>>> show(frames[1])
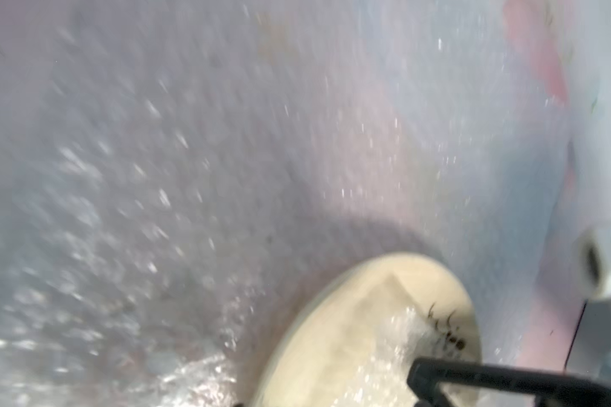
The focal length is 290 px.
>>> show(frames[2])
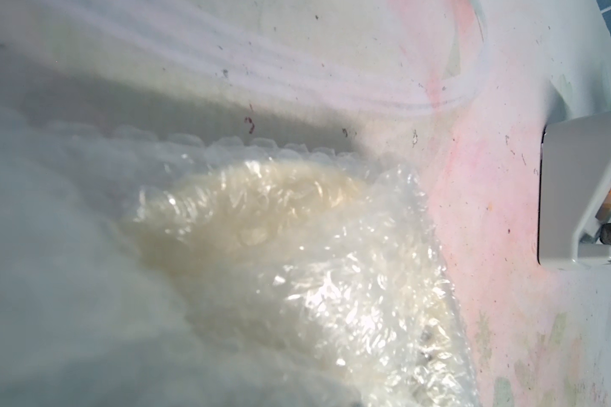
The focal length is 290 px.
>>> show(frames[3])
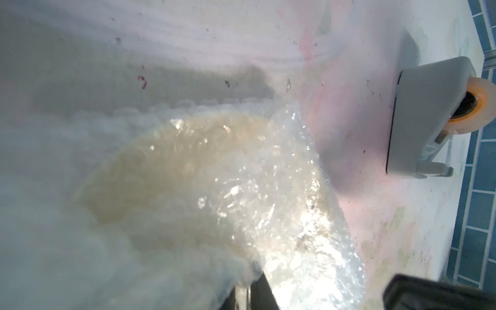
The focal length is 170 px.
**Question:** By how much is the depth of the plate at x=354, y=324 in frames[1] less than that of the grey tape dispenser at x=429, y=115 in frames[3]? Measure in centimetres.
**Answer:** 4.6 centimetres.

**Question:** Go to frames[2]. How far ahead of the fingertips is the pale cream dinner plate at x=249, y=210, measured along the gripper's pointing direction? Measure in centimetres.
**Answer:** 2.6 centimetres.

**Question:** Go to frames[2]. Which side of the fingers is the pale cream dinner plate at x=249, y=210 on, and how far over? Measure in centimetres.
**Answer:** Left by 2.8 centimetres.

